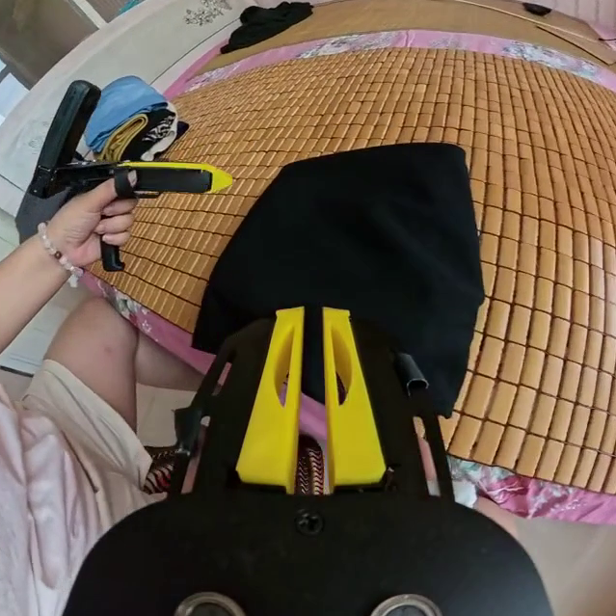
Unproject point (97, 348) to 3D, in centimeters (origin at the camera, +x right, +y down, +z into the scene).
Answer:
(-35.6, 6.8, 37.4)

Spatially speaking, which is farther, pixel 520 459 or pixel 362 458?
pixel 520 459

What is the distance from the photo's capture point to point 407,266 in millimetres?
227

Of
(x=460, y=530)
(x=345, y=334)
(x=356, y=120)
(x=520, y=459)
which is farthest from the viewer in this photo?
(x=356, y=120)

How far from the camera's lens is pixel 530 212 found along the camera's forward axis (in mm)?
225

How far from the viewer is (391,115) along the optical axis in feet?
1.15

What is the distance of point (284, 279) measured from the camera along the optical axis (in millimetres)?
269

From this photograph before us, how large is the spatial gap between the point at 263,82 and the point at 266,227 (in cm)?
55.8

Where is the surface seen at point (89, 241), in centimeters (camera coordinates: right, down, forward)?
(-23.3, -7.1, 22.7)

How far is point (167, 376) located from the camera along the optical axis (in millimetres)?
569

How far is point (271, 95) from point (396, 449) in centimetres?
69.1

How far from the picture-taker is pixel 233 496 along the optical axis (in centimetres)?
4.8

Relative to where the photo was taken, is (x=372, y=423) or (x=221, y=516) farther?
(x=372, y=423)

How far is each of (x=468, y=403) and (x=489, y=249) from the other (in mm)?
150

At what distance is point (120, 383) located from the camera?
0.37 meters

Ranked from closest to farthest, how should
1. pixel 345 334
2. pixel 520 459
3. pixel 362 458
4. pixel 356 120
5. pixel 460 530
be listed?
pixel 460 530 → pixel 362 458 → pixel 345 334 → pixel 520 459 → pixel 356 120

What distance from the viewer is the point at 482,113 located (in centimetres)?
29.3

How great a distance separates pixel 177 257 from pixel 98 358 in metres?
0.22

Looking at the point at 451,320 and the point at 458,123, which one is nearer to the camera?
the point at 451,320

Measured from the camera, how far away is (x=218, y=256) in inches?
14.09

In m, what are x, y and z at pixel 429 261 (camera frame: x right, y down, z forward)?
(0.106, -0.041, 0.222)

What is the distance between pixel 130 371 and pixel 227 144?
0.47 meters

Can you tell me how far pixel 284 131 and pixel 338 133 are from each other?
10.9 centimetres
